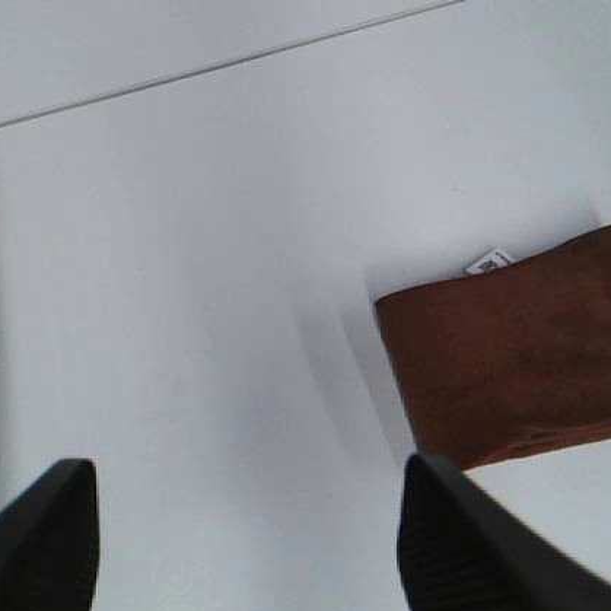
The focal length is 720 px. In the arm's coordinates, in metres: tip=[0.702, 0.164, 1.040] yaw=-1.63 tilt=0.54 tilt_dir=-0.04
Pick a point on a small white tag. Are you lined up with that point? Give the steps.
Small white tag: at (490, 264)
Spot straight below the gripper: (240, 462)
Error right in the image ≈ 0.153 m
Error up in the image ≈ 0.122 m
Image right, in the arm's axes = (cos(yaw), sin(yaw)) = (cos(-1.63), sin(-1.63)) = (-0.059, -0.998)
Image up, in the arm's axes = (-sin(yaw), cos(yaw)) = (0.998, -0.059)
Move = error right × image right + error up × image up = 0.153 × (-0.059, -0.998) + 0.122 × (0.998, -0.059) = (0.113, -0.160) m
New position = tip + move = (0.702, 0.164) + (0.113, -0.160) = (0.815, 0.004) m
Distance to move = √(0.113² + (-0.160)²) = 0.196 m
Lined up (within 0.02 m)? 0.196 ≥ 0.02, so no
